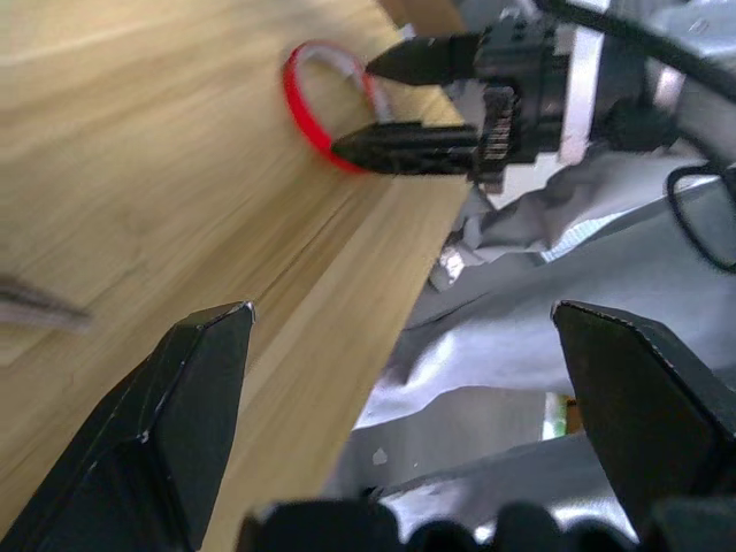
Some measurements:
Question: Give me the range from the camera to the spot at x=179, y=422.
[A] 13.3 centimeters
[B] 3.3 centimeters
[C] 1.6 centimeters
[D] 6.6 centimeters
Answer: D

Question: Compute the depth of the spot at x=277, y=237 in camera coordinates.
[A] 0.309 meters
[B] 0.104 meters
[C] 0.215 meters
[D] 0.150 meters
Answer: C

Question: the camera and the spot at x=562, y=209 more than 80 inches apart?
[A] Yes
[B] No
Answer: B

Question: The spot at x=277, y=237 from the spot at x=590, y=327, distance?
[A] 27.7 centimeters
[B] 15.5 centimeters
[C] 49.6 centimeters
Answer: B

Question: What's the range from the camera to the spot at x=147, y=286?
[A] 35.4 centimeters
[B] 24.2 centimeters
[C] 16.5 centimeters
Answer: C

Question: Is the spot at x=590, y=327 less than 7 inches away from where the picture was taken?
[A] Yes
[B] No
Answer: A

